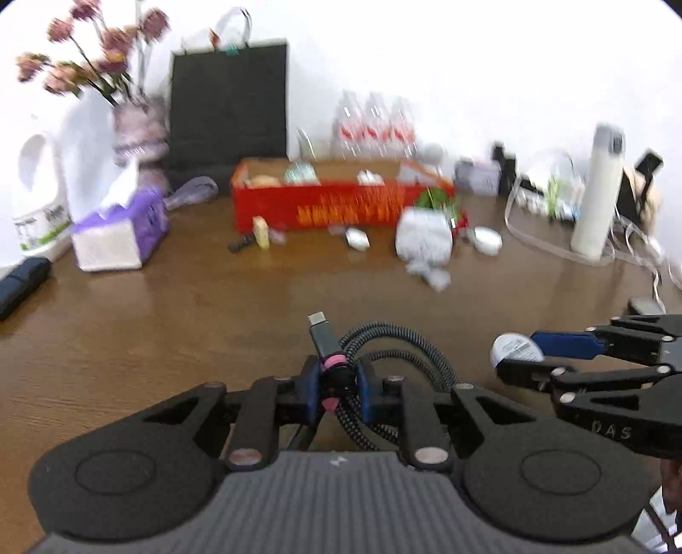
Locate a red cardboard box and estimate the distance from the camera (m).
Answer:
(337, 207), 0.429 m

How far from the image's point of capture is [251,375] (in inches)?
8.26

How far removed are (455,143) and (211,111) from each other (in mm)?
603

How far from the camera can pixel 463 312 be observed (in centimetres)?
28.4

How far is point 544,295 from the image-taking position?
1.031ft

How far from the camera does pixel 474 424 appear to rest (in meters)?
0.070

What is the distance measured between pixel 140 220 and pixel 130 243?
0.033m

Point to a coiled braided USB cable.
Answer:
(397, 362)

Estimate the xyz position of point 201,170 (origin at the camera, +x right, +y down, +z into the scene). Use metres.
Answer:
(-0.286, -0.237, 0.580)

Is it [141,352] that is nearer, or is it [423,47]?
[141,352]

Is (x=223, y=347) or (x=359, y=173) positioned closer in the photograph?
(x=223, y=347)

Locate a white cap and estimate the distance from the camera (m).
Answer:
(357, 238), 0.393 m

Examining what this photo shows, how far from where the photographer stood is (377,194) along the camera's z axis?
430 mm

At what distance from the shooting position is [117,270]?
1.083ft

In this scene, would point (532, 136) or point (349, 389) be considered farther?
point (532, 136)

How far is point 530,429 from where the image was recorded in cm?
6.1

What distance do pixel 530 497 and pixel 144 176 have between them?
75.2 centimetres

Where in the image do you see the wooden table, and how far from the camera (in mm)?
[171,307], 274 mm

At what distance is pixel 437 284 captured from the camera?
320 mm

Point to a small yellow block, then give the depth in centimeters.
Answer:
(261, 231), 38.0 centimeters

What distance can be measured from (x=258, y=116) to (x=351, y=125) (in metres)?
0.211

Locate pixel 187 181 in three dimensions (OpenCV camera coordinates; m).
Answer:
(-0.318, -0.216, 0.583)
